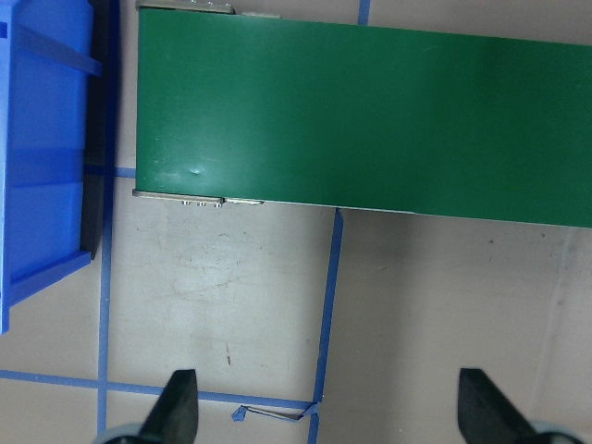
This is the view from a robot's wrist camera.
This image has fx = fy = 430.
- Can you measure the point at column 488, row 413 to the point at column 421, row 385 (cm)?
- 38.3 centimeters
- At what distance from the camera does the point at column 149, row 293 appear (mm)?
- 462 millimeters
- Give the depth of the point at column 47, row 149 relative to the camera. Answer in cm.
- 36.6 centimeters
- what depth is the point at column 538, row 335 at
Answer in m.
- 0.465 meters
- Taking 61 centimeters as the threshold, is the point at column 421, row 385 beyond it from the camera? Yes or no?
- no
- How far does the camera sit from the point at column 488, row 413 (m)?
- 0.122 meters
